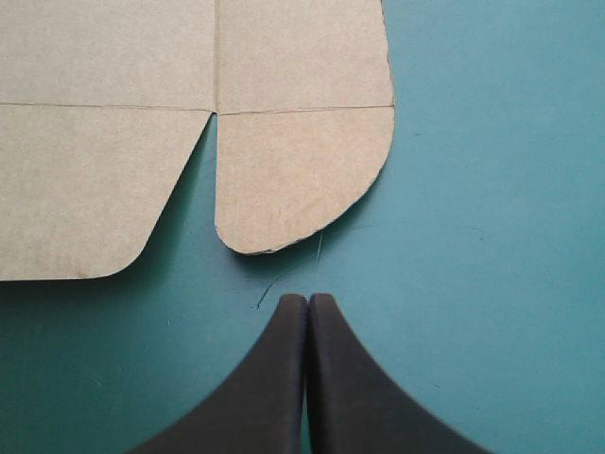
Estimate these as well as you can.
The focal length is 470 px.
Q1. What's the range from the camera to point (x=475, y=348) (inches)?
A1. Approximately 7.9in

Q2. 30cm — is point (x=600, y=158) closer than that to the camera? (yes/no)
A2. Yes

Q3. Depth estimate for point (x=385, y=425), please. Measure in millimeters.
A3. Approximately 66mm

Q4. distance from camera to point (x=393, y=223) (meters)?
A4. Approximately 0.221m

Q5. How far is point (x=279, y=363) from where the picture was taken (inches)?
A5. Approximately 3.3in

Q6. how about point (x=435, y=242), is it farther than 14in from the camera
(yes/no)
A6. No

